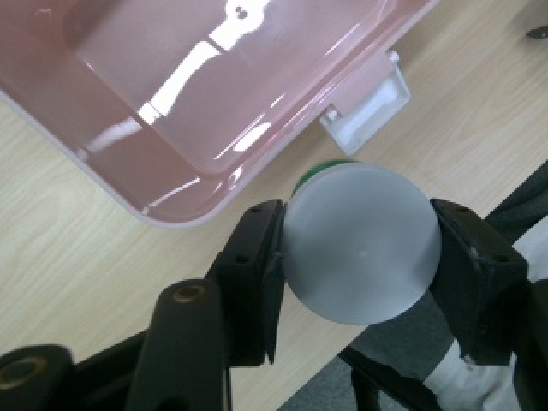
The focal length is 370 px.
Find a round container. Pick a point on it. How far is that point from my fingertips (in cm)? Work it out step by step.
Where the fingertips would meet: at (352, 230), depth ≈ 11.4 cm
Round container: at (362, 233), depth ≈ 9.2 cm
Ahead = object depth - fingertip depth = 9.2 - 11.4 = -2.2 cm
Right of the fingertips ≈ 0.1 cm
Down from the fingertips ≈ -0.1 cm
Total distance = √(ahead² + right² + down²) = √((-2.2)² + 0.1² + (-0.1)²) = 2.2 cm
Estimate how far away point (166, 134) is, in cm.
26.8
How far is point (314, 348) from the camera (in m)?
0.333
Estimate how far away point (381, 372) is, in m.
0.548
